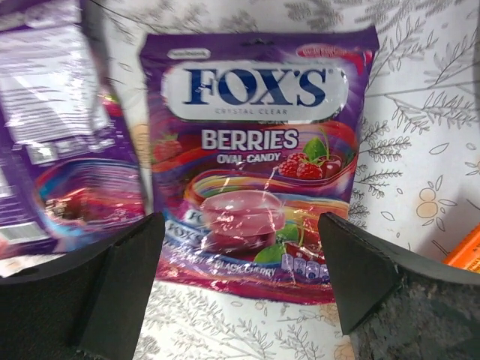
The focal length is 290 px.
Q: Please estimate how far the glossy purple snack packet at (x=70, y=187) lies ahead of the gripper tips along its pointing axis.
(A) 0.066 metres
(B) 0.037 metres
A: B
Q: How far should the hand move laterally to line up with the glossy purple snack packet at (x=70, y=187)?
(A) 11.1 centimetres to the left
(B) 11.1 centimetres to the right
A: A
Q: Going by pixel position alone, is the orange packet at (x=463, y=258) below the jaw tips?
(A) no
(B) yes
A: B
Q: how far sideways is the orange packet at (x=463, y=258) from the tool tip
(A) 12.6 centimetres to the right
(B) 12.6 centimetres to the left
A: A
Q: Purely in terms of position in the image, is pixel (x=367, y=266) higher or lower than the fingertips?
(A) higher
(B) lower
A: B
